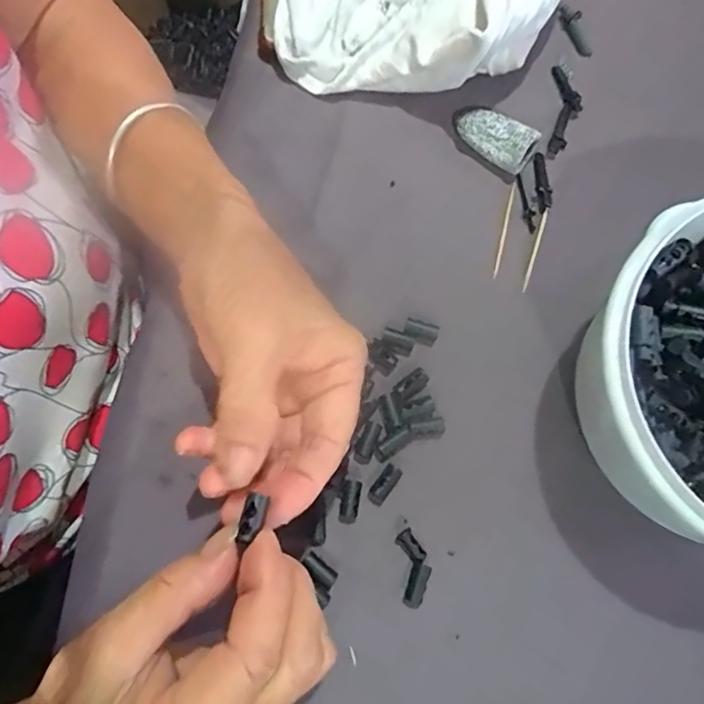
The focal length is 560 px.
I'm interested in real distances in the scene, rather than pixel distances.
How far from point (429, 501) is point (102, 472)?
7.07 inches

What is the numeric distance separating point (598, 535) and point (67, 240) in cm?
29.8

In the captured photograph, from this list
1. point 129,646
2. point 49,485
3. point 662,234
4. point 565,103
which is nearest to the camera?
point 129,646

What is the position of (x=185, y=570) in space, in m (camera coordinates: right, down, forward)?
(-0.059, 0.078, 0.197)

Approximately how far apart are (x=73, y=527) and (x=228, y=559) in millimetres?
182

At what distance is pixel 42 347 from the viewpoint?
26.7 cm

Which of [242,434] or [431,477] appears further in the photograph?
[431,477]

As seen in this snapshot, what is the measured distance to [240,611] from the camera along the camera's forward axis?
18.4 centimetres

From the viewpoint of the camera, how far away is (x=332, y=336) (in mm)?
234

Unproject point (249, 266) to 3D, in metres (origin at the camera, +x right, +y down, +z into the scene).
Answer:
(-0.041, -0.034, 0.224)

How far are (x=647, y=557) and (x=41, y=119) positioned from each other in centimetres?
37.3

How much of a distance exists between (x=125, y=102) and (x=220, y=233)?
11.7 centimetres

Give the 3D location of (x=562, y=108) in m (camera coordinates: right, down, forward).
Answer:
(0.129, -0.148, 0.348)

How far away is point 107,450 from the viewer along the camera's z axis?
30.5 centimetres

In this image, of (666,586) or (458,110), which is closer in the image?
(666,586)

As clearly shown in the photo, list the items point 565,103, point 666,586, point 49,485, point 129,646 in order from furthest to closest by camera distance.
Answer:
1. point 565,103
2. point 49,485
3. point 666,586
4. point 129,646

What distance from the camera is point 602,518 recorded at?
0.927 ft

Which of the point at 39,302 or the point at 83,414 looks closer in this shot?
the point at 39,302

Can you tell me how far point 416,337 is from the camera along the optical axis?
305 mm

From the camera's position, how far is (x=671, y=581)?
0.271 metres

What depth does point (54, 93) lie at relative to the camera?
0.288m

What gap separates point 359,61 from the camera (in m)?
0.341
